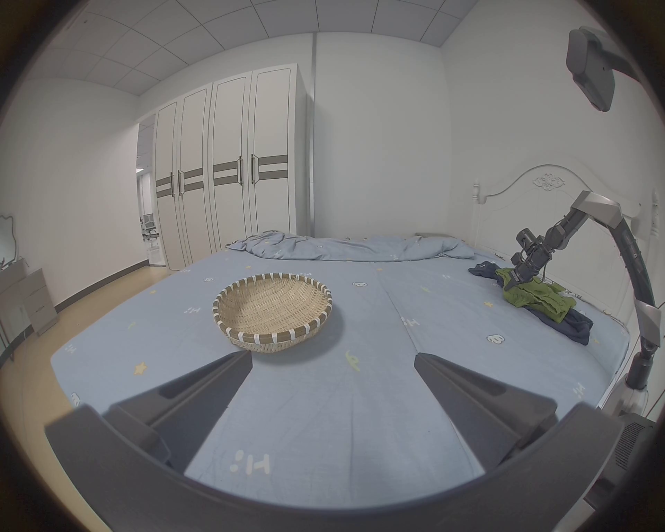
Input: What's the range from the camera to the spot at (296, 194)? No need to be exact. Answer in a sentence.
Output: From the viewpoint of this photo, the spot at (296, 194) is 1.4 m away.
Input: What's the z-distance of the spot at (321, 138) from the camera? No need to be exact. Answer in a sentence.
Output: The scene depth at the spot at (321, 138) is 1.6 m.
Input: Is the spot at (276, 361) nearer to the point the photo was taken from than the spot at (380, 164)? Answer yes or no.
Output: Yes.
Input: At what distance from the camera does the spot at (240, 150) appear? No need to be exact. Answer in a sentence.
Output: The distance between the lens and the spot at (240, 150) is 1.2 m.
Input: Depth comparison between the spot at (443, 179) and the spot at (466, 135): which is farther? Answer in a sentence.
Output: Of the spot at (443, 179) and the spot at (466, 135), the one farther from the camera is the spot at (443, 179).
Input: Taking depth into account, what's the distance between the spot at (240, 150) and the spot at (276, 361)? No need to be exact. Answer in a sentence.
Output: A straight line from the spot at (240, 150) to the spot at (276, 361) would be 1.6 m long.
